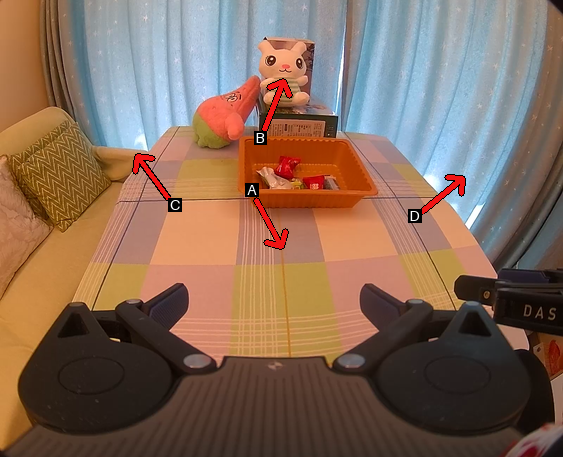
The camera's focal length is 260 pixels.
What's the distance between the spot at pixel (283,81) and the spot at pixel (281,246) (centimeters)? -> 41.1 cm.
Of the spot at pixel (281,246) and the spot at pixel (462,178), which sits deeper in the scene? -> The spot at pixel (462,178).
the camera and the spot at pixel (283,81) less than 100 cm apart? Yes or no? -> Yes.
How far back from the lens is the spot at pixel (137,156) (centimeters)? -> 105.7 cm.
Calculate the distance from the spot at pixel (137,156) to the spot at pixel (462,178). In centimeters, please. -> 145.4 cm.
